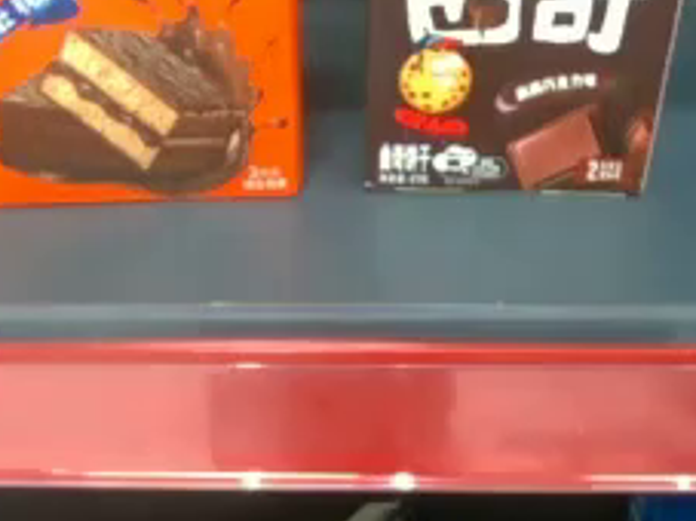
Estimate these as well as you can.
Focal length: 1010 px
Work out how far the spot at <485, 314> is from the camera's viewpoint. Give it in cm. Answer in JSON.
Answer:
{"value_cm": 22.3}
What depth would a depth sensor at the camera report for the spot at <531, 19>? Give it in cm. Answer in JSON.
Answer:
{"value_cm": 24.2}
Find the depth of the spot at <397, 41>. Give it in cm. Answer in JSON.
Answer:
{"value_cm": 24.4}
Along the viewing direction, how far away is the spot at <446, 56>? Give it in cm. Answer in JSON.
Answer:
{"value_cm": 24.6}
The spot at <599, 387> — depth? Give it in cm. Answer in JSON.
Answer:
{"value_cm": 21.5}
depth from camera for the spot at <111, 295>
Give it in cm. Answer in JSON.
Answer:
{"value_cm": 22.4}
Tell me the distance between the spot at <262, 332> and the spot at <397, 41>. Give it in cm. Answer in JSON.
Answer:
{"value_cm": 7.7}
